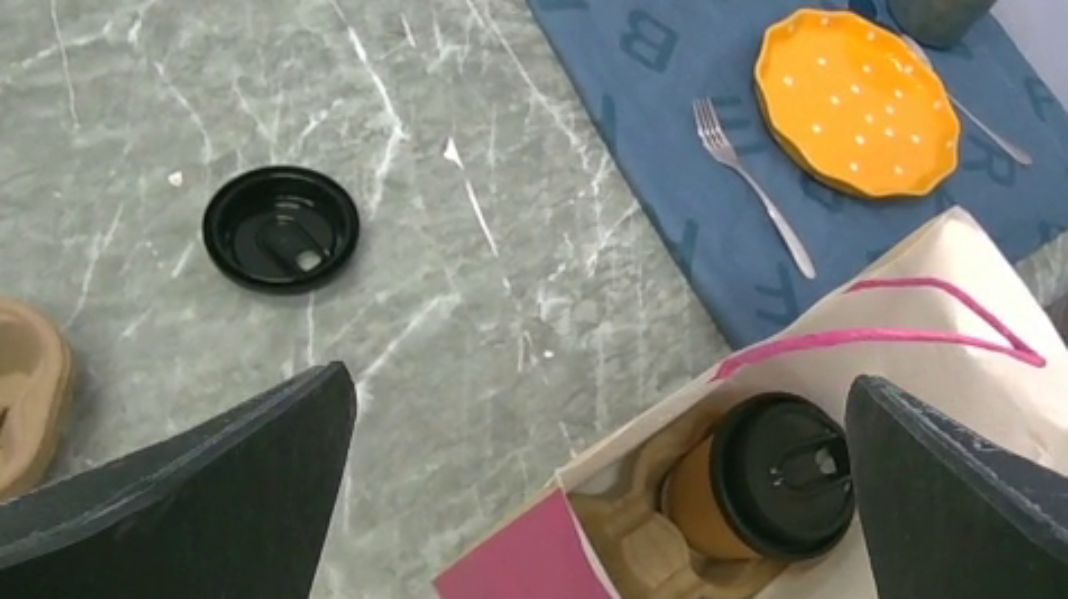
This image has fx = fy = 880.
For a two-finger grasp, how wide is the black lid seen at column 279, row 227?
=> Something like 8.8cm.
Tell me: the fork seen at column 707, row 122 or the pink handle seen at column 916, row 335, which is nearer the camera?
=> The closer one is the pink handle.
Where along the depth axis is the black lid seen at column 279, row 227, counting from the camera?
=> Roughly 54.7cm.
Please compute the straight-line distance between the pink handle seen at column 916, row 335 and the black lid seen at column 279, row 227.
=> Just about 38.9cm.
